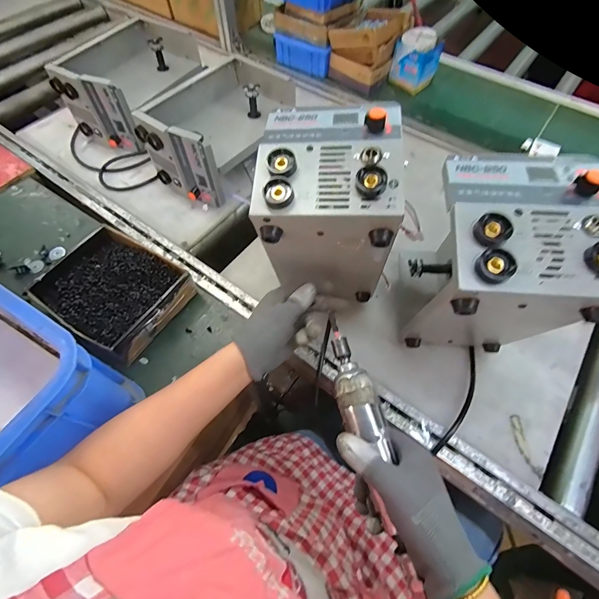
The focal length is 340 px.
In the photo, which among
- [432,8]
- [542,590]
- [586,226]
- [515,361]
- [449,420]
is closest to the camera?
[586,226]

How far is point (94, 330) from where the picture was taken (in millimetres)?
506

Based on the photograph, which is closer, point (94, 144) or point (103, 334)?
point (103, 334)

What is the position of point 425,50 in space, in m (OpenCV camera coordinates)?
(0.307, -0.605, 0.822)

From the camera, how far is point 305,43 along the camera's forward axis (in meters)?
0.909

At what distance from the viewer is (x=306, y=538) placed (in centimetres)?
40.6

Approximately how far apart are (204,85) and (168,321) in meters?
0.502

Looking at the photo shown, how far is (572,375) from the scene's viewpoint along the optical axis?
53.3 centimetres

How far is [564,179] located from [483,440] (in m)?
0.362

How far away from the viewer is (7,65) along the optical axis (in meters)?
1.032

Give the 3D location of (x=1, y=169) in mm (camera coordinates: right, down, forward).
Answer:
(-650, -285, 739)

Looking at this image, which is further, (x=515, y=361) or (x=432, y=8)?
(x=432, y=8)

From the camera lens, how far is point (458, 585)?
0.794 feet

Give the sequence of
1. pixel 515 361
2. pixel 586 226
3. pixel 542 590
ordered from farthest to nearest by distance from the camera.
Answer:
pixel 542 590
pixel 515 361
pixel 586 226

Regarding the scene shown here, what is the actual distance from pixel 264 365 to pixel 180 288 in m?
0.236

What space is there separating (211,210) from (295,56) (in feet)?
1.899

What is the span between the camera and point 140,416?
358 mm

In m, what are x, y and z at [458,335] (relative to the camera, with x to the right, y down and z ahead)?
(0.256, 0.058, 0.544)

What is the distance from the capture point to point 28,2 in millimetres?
1183

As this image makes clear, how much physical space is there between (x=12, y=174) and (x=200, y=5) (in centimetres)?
78.7

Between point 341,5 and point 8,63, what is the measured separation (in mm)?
1006

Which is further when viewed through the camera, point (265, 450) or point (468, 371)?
point (265, 450)

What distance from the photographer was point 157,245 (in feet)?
2.183
